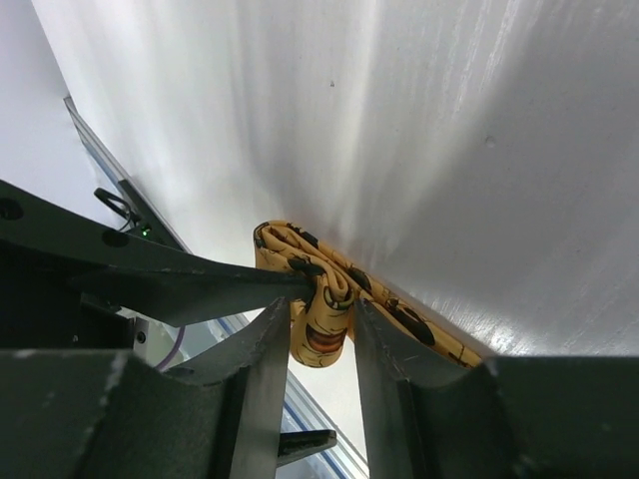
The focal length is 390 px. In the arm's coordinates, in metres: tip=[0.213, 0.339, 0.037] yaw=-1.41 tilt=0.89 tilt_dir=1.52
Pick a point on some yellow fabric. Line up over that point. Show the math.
Yellow fabric: at (285, 248)
Going straight down, the gripper lands at: (325, 283)
Gap right in the image ≈ -0.025 m
Gap up in the image ≈ 0.001 m
Image right, in the arm's axes = (cos(yaw), sin(yaw)) = (cos(-1.41), sin(-1.41)) = (0.160, -0.987)
Image up, in the arm's axes = (-sin(yaw), cos(yaw)) = (0.987, 0.160)
Move = gap right · image right + gap up · image up = -0.025 · (0.160, -0.987) + 0.001 · (0.987, 0.160) = (-0.003, 0.025) m
New position = tip + move = (0.213, 0.339) + (-0.003, 0.025) = (0.210, 0.364) m
Distance to move = √((-0.003)² + 0.025²) = 0.025 m
Lined up already (within 0.02 m)? 0.025 ≥ 0.02, so no
